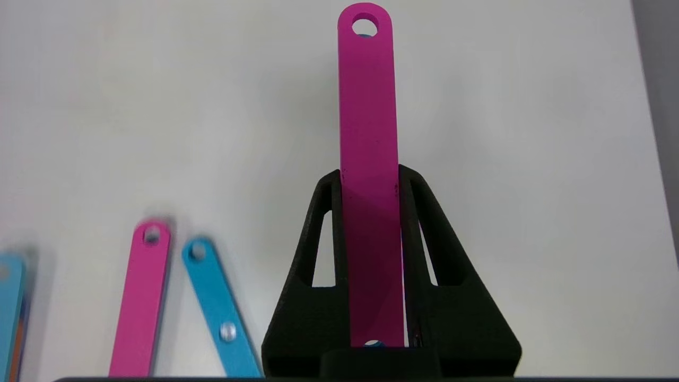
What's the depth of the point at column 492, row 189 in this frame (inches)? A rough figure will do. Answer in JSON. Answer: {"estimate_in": 10}
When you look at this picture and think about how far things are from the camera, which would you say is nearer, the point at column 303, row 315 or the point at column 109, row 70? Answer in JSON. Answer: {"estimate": "point at column 303, row 315"}
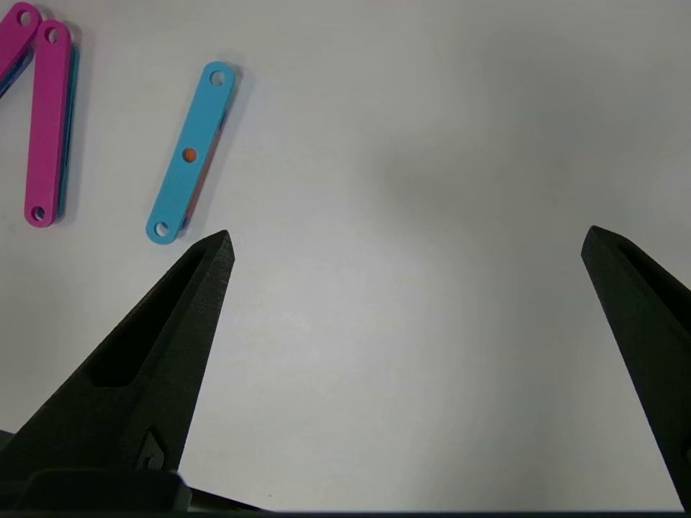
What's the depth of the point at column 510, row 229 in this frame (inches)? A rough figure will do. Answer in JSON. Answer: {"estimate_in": 12}
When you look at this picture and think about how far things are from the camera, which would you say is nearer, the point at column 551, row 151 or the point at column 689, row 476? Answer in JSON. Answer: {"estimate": "point at column 689, row 476"}
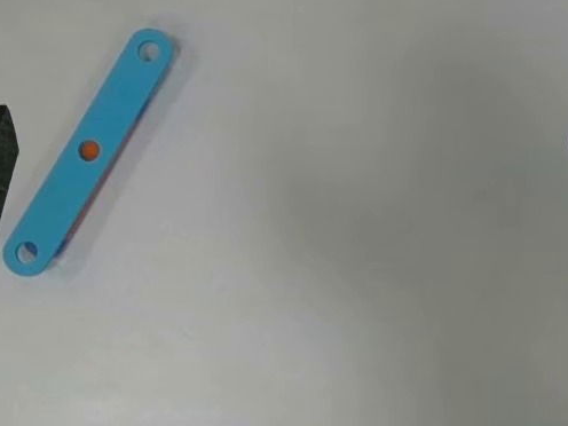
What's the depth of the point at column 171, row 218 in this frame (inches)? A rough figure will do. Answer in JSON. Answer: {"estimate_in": 13}
